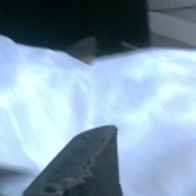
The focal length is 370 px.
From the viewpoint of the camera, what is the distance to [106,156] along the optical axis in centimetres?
9.1

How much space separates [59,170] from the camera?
0.081 metres

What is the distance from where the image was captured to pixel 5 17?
55.89 inches

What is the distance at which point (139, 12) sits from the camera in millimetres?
1529

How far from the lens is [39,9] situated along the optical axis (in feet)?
4.912

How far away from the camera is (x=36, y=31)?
1531mm

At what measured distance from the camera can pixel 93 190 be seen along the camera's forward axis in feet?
0.268

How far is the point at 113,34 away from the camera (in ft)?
5.513

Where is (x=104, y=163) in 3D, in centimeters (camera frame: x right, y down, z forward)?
(0.2, 1.6, 8.9)

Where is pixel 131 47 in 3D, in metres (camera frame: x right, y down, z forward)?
(0.155, -0.227, 1.688)

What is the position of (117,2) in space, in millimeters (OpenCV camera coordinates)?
(88, -388, 1541)

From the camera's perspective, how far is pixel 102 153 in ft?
0.290
